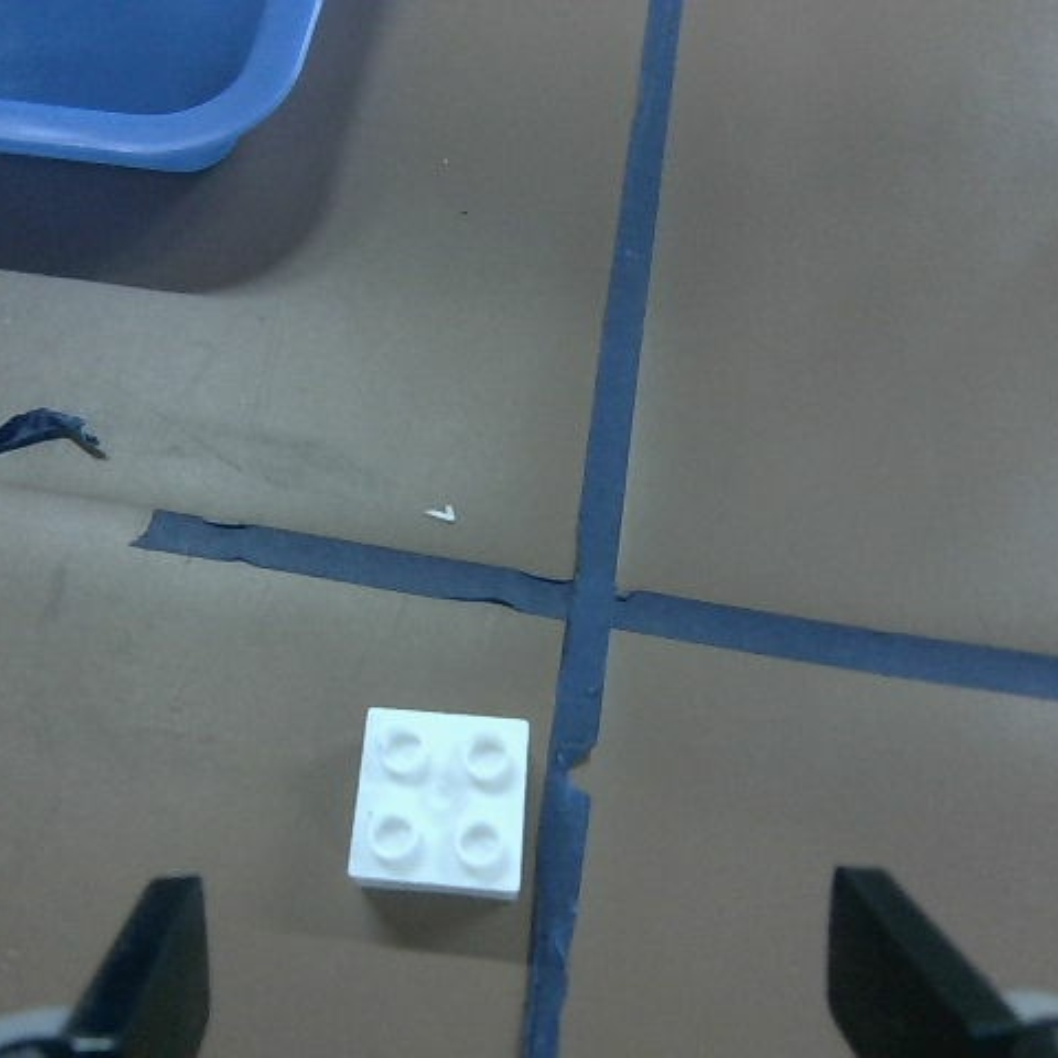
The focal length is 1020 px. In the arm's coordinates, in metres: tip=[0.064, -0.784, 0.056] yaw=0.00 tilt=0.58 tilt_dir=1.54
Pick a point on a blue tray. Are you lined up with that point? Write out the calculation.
Blue tray: at (126, 82)
Going straight down, the gripper lands at: (498, 931)
Gap right in the image ≈ -0.099 m
Gap up in the image ≈ 0.231 m
Image right, in the arm's axes = (cos(yaw), sin(yaw)) = (cos(0.00), sin(0.00)) = (1.000, 0.000)
Image up, in the arm's axes = (-sin(yaw), cos(yaw)) = (0.000, 1.000)
Move = gap right × image right + gap up × image up = -0.099 × (1.000, 0.000) + 0.231 × (0.000, 1.000) = (-0.099, 0.231) m
New position = tip + move = (0.064, -0.784) + (-0.099, 0.231) = (-0.035, -0.553) m
Length of the move = √((-0.099)² + 0.231²) = 0.251 m
Lined up (within 0.02 m)? 0.251 ≥ 0.02, so no
